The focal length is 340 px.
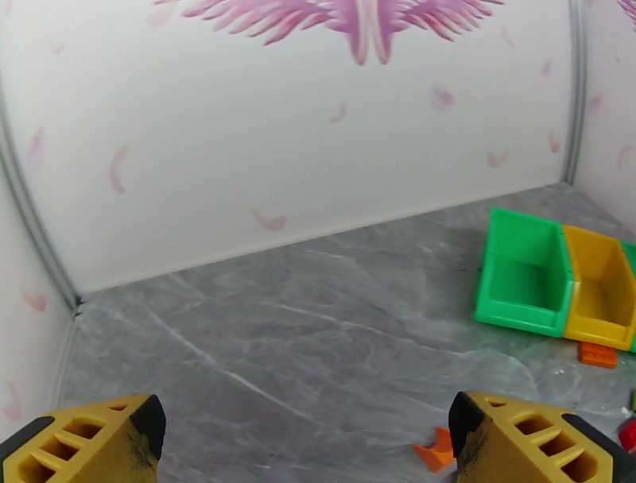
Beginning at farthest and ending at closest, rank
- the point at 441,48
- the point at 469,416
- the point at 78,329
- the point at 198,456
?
the point at 441,48 > the point at 78,329 > the point at 198,456 > the point at 469,416

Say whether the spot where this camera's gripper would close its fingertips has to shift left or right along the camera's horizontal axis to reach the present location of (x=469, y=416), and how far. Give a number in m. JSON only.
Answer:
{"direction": "right", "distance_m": 0.044}

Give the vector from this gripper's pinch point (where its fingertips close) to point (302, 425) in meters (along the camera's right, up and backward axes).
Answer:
(-0.008, -0.122, -0.205)

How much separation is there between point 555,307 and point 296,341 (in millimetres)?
331

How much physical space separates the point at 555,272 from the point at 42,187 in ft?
2.575

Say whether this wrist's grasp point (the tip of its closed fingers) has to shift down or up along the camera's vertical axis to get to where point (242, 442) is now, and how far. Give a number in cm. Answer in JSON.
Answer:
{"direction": "down", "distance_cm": 14.0}

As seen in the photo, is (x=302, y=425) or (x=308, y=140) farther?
(x=308, y=140)

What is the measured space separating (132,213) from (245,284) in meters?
0.220

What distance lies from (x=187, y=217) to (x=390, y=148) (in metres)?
0.356

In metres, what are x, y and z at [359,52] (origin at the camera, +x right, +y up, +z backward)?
(0.079, 0.305, -0.437)

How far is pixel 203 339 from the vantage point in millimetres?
399

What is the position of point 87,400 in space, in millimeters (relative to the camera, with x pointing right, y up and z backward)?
(-282, -190, -318)

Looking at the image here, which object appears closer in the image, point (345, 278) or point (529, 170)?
point (345, 278)

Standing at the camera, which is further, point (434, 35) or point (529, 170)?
point (529, 170)

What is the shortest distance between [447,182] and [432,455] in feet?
1.654

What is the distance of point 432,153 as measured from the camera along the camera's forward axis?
559 millimetres

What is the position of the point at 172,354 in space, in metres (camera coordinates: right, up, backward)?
(-0.171, -0.130, -0.381)

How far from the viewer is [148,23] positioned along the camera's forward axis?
1.093 ft

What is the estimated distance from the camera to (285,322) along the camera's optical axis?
411mm

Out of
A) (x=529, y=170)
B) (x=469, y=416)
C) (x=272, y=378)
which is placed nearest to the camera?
(x=469, y=416)

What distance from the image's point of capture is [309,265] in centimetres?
49.7

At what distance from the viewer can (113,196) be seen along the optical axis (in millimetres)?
454

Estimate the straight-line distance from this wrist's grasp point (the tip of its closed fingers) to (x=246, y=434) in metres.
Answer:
0.248

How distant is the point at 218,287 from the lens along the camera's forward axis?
0.479 metres

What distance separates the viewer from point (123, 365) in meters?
0.369

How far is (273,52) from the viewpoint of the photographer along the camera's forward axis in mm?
411

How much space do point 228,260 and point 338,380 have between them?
0.283 meters
